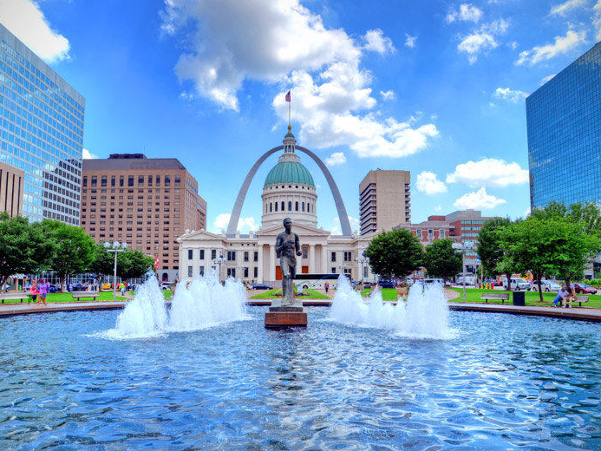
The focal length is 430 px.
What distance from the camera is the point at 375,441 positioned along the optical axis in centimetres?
616

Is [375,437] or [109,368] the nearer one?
[375,437]

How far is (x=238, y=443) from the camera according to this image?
5.93m

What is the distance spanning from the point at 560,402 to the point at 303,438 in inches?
208

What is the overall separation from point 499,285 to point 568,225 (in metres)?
46.1

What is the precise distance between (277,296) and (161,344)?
29860mm

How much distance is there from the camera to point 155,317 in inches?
843

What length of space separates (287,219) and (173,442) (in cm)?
1497

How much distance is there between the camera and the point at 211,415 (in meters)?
7.07

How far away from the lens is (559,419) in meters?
7.34

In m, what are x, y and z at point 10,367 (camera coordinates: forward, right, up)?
(10.59, -7.31, -3.58)

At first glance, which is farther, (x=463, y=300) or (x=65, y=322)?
(x=463, y=300)

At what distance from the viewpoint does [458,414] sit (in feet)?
24.5

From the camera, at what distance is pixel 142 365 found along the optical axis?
10.9 metres

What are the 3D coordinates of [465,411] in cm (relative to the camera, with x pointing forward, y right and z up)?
(764, 285, -323)

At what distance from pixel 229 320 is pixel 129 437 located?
16994 mm

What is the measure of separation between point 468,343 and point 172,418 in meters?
11.4

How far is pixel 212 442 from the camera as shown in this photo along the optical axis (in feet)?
19.5

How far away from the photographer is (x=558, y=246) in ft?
120

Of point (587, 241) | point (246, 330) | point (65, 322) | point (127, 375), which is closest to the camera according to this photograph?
point (127, 375)

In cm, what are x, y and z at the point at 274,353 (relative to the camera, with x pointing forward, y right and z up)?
(1274, -78, -378)

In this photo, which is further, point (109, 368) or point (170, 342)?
point (170, 342)

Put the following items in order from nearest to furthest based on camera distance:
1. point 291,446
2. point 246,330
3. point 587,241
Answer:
1. point 291,446
2. point 246,330
3. point 587,241
